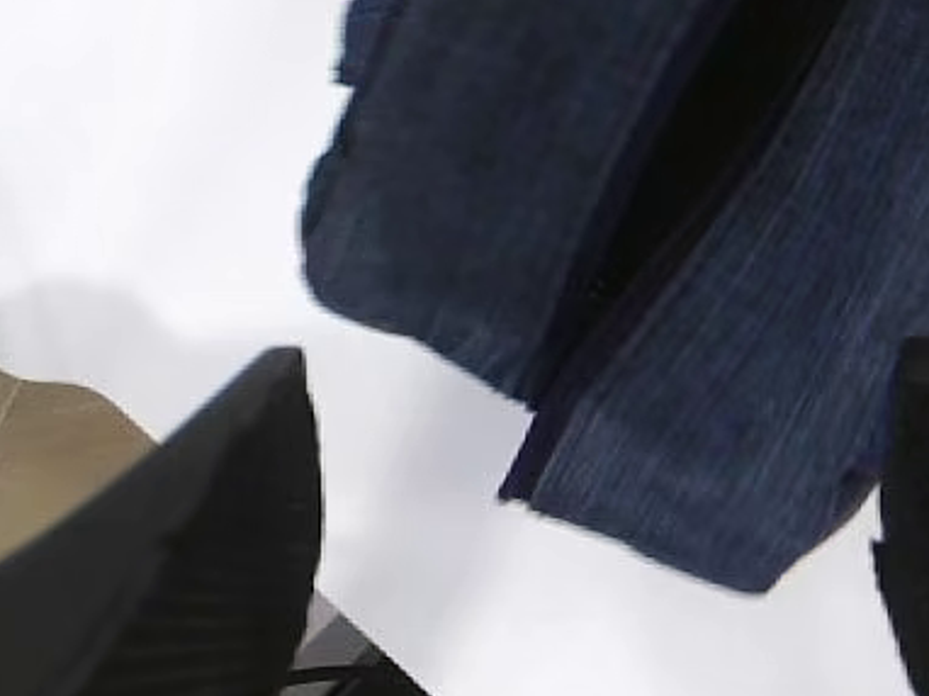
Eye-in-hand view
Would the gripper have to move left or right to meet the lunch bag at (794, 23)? Right
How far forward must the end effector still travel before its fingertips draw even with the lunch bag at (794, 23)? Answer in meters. 0.091 meters
